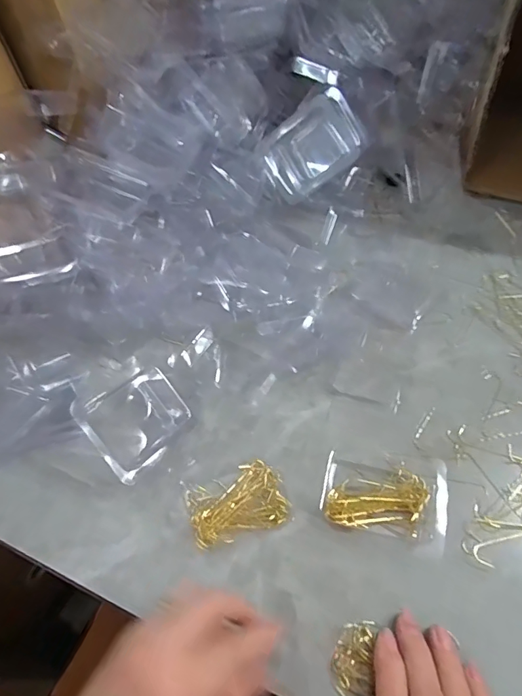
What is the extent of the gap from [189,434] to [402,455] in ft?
0.581

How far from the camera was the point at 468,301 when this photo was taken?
0.446m

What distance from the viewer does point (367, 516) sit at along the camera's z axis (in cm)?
32.2

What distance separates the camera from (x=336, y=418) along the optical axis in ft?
1.245

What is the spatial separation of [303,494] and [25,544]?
0.695 ft

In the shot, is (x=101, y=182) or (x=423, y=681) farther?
(x=101, y=182)

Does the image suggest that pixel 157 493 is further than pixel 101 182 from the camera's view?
No

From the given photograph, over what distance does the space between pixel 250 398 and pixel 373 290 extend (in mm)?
178

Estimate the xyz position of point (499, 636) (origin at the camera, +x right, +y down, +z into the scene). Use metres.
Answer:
(0.152, 0.184, 0.280)

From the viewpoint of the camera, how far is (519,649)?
0.276 metres

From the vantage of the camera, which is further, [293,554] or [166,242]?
[166,242]

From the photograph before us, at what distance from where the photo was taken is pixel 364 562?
30.9 centimetres

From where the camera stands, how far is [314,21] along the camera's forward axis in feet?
1.696

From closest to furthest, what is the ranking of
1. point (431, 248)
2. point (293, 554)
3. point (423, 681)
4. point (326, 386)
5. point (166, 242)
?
point (423, 681), point (293, 554), point (326, 386), point (166, 242), point (431, 248)

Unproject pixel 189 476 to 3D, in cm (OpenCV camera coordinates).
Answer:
(-5.8, 10.4, 35.6)

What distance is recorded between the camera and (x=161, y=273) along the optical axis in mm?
444

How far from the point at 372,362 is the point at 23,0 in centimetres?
48.5

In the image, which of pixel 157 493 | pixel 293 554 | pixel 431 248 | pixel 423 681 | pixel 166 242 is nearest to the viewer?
pixel 423 681

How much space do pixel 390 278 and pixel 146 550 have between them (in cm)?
34.7

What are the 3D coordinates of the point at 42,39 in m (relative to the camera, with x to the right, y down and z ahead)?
(-0.223, -0.315, 0.449)

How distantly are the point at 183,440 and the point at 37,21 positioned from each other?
1.445 ft

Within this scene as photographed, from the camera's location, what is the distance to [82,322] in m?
0.429

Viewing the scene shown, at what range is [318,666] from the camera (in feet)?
0.911
